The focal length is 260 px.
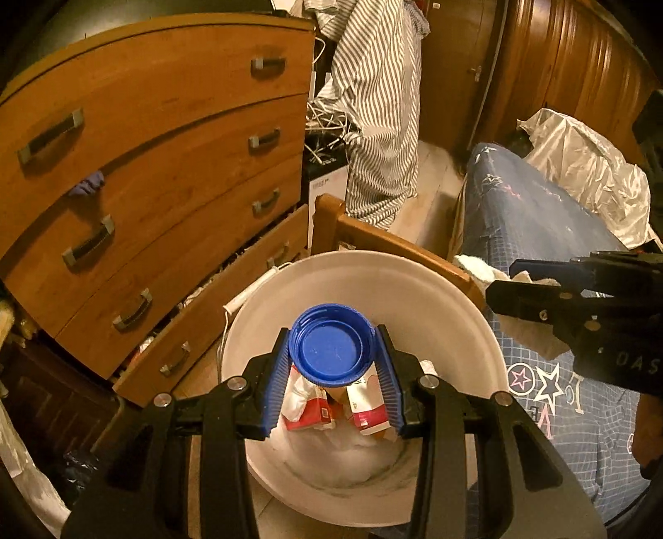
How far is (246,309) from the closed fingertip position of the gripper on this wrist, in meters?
0.090

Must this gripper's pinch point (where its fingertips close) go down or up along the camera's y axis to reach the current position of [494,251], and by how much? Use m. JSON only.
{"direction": "up", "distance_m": 0.079}

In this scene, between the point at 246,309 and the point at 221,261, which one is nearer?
the point at 246,309

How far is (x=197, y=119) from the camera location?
32.4 cm

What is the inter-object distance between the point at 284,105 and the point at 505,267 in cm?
56.5

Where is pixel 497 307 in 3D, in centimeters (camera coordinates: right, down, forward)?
(8.3, 1.5, 11.1)

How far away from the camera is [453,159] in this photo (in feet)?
6.479

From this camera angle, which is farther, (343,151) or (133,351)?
(343,151)

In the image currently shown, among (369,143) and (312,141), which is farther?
(369,143)

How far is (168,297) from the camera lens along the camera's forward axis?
1.510 feet

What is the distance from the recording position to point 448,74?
159.4 centimetres

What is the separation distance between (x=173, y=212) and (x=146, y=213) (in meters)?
0.061

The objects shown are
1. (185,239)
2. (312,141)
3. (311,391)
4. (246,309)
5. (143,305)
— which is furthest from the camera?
(312,141)

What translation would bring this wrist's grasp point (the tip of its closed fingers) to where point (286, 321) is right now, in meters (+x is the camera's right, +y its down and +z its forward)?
(-0.048, 0.010, 0.120)

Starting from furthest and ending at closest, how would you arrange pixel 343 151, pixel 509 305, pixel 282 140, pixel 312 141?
pixel 343 151
pixel 312 141
pixel 282 140
pixel 509 305

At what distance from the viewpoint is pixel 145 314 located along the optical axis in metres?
0.408

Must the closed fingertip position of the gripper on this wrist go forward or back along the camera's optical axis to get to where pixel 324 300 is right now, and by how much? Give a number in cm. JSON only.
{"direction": "forward", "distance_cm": 14.2}

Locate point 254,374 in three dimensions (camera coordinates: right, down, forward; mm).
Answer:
(-27, 33, 80)

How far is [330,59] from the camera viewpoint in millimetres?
869

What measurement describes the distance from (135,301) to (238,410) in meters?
0.468

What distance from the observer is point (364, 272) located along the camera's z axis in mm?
264

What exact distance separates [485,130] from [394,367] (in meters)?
2.142

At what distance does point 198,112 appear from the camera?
315 millimetres

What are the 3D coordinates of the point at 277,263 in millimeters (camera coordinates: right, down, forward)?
(-182, -44, 803)

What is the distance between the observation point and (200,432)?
0.059 metres

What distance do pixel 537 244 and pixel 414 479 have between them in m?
0.477

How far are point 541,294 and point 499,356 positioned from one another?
0.130 metres
